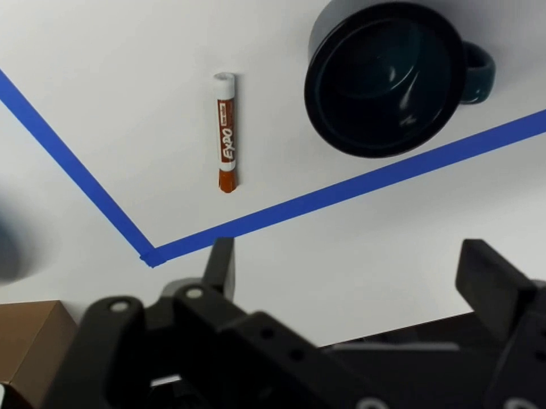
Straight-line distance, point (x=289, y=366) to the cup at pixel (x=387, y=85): 31.0 cm.
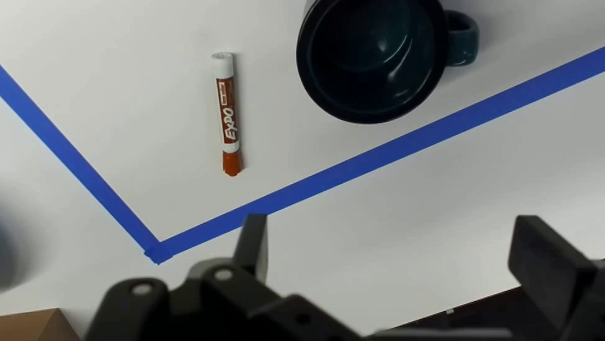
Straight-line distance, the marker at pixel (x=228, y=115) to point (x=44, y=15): 17.1 cm.
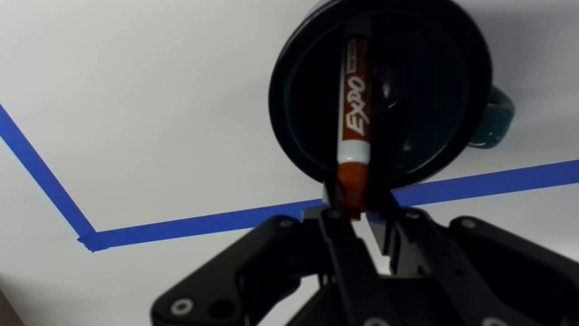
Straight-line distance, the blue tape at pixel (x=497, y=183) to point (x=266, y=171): 20.0 cm.
